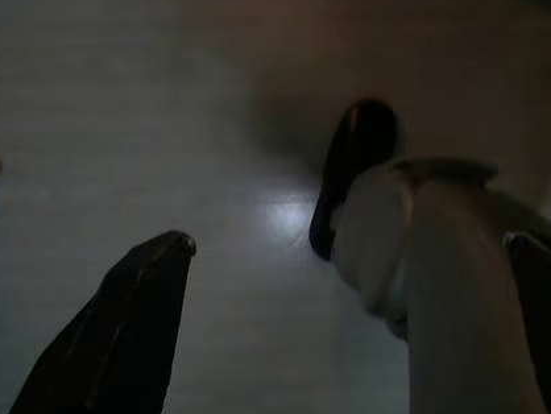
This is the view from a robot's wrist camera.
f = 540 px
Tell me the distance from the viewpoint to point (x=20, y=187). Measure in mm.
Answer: Along the camera's viewing axis, point (x=20, y=187) is 621 millimeters out.
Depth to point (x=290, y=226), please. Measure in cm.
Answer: From the viewpoint of this photo, point (x=290, y=226) is 62.3 centimeters away.
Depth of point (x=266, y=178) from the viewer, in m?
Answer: Seen from the camera, point (x=266, y=178) lies at a depth of 0.618 meters.
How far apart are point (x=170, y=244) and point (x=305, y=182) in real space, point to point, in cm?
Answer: The Euclidean distance from point (x=170, y=244) to point (x=305, y=182) measures 51.7 centimeters.
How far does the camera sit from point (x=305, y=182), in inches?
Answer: The depth of point (x=305, y=182) is 24.1 inches.
